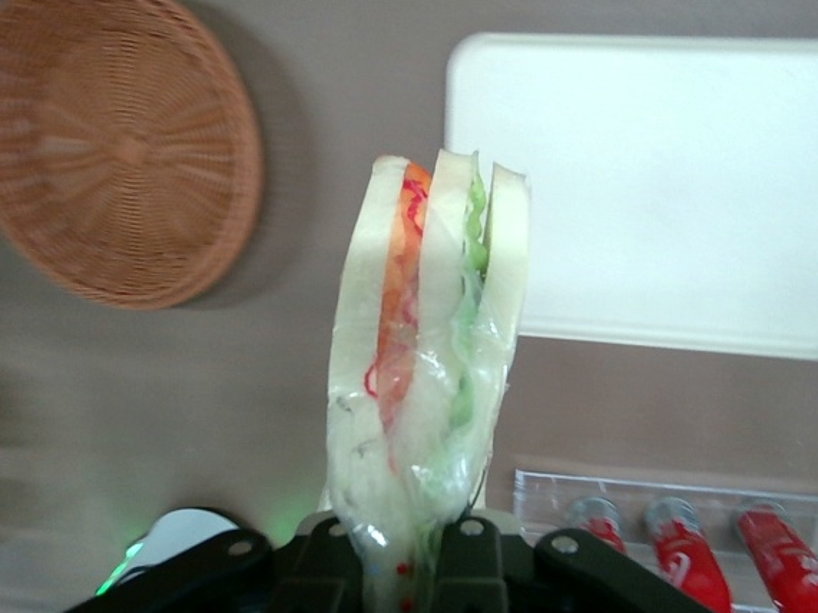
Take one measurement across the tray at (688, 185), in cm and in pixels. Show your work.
Actual span ≈ 27.1 cm
Opposite edges: (676, 349), (682, 39)
Apparent span = √((682 − 676)² + (349 − 39)²) = 310 px
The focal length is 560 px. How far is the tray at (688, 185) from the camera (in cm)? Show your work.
Distance = focal length × actual span / apparent span = 560 × 27.1 / 310 = 49.0 cm
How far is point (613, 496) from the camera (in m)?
0.576
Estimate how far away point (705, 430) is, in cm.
54.4
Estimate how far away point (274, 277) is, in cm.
56.5
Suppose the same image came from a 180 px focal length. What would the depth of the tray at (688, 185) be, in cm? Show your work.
Distance = focal length × actual span / apparent span = 180 × 27.1 / 310 = 15.7 cm
